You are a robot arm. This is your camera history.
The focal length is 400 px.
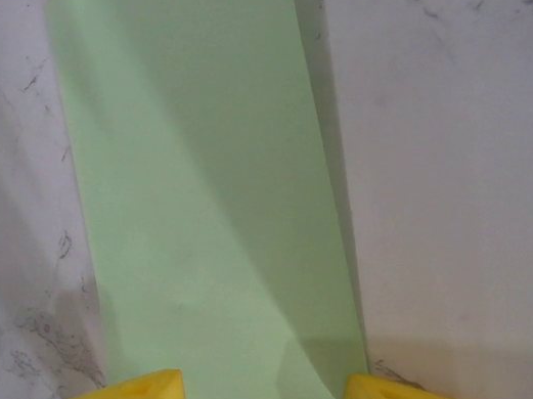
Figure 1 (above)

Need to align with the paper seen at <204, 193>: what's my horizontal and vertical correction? 18 mm to the left, 35 mm up
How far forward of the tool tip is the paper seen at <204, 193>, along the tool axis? 39 mm
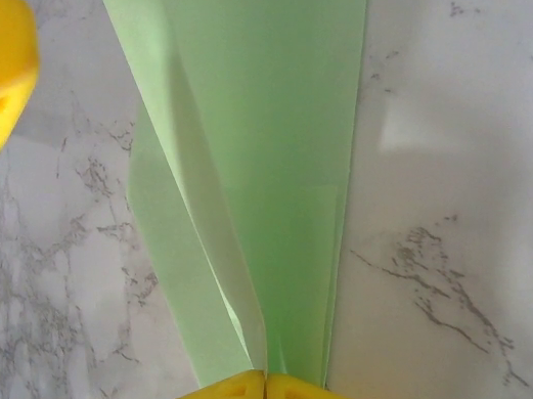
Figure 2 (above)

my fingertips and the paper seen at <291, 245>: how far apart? 35 mm
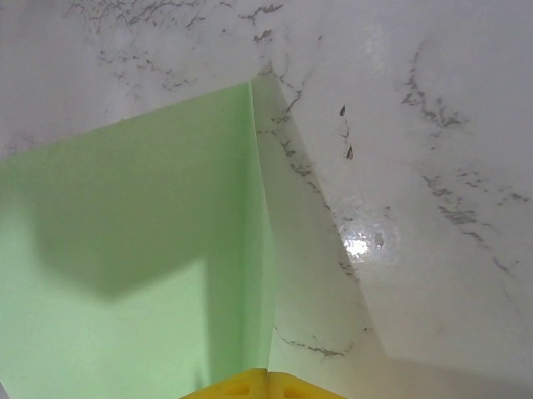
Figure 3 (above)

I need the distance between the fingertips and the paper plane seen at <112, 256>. 56 mm
